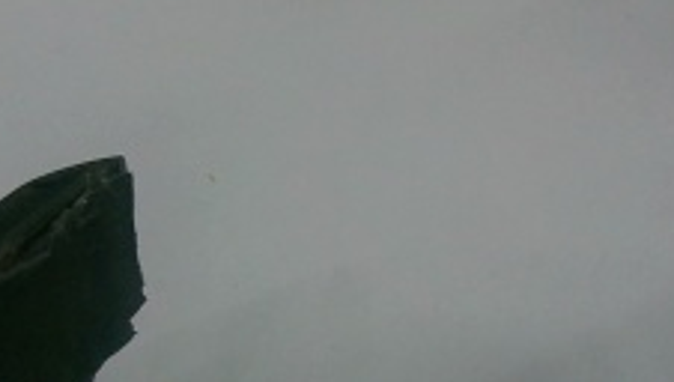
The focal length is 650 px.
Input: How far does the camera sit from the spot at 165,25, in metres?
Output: About 0.265 m.
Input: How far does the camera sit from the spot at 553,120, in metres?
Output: About 0.204 m.
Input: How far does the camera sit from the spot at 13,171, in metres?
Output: About 0.210 m.
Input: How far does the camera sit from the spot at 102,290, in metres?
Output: About 0.080 m.
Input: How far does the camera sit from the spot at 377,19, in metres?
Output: About 0.255 m.
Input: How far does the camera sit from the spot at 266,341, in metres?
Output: About 0.159 m.
